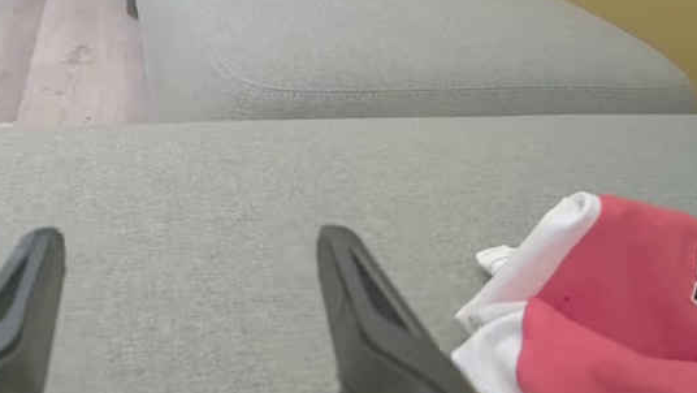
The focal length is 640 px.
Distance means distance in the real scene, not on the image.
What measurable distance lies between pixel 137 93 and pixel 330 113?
2.737 ft

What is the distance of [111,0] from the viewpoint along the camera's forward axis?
1.876 metres

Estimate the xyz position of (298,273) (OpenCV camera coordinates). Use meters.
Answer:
(-0.023, 0.036, 0.298)

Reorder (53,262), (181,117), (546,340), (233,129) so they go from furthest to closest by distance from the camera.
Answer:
(181,117) > (233,129) > (546,340) > (53,262)

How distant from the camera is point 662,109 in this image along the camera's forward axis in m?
0.770

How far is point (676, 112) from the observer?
0.783m

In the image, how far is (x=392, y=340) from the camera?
0.085 m

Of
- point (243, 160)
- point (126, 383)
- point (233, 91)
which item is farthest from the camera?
point (233, 91)

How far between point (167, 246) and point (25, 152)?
0.146 metres

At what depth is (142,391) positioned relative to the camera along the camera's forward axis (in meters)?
0.228

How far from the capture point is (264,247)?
311 millimetres

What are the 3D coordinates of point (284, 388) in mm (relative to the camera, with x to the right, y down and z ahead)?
(-24, 73, 243)

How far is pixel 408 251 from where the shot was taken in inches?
12.84

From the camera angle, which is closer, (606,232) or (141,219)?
(606,232)

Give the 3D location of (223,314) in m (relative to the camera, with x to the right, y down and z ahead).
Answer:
(-0.053, 0.051, 0.268)

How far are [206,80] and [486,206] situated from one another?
15.19 inches

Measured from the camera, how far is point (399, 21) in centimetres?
74.0

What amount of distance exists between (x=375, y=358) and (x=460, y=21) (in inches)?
28.44

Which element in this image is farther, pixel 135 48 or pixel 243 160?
pixel 135 48

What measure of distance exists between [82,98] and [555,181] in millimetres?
1106

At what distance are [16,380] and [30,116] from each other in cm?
125.1

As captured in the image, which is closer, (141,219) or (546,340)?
(546,340)

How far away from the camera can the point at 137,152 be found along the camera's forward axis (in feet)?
1.274
